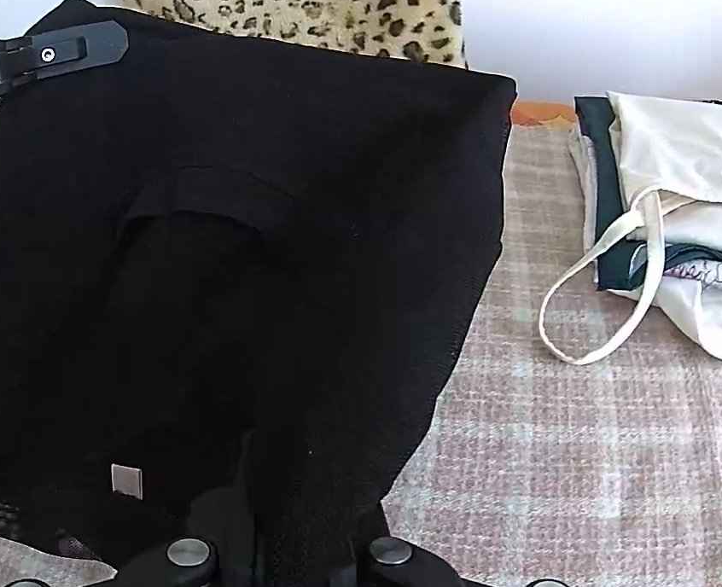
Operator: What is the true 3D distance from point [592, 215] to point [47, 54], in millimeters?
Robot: Approximately 315 mm
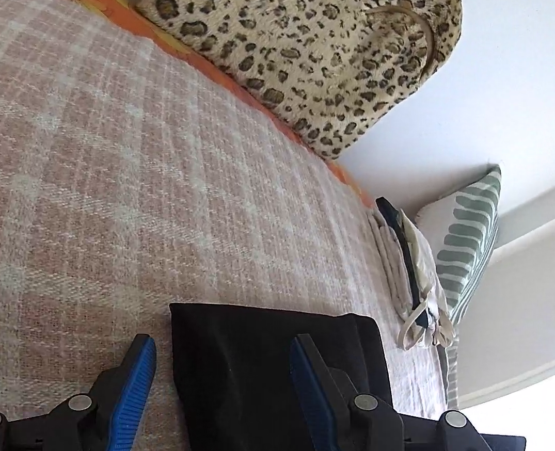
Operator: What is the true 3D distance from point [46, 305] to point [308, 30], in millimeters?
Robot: Approximately 376 mm
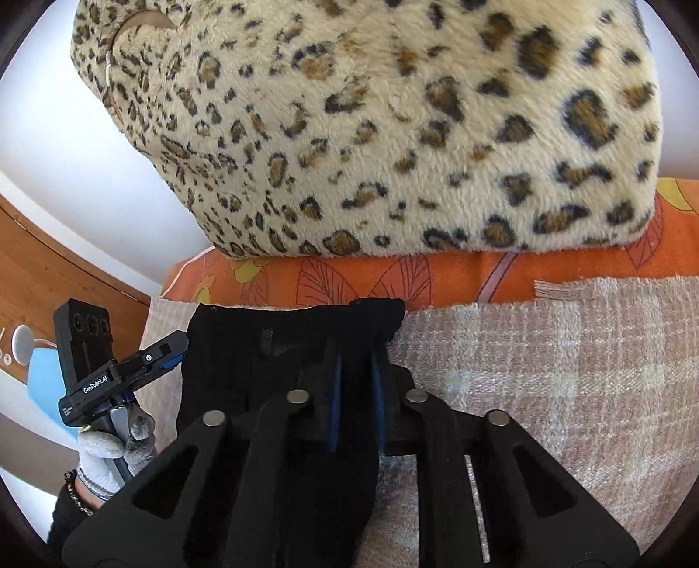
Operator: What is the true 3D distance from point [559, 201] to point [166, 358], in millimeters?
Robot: Approximately 268 mm
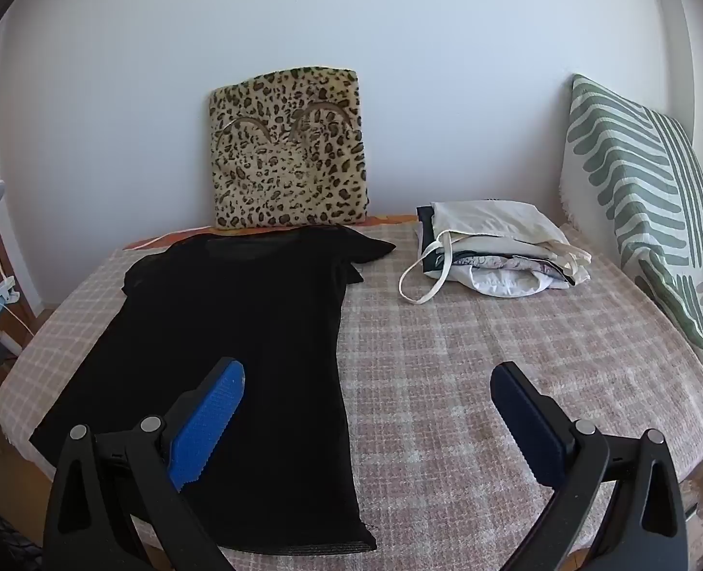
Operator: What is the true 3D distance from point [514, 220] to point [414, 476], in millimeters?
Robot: Approximately 408 mm
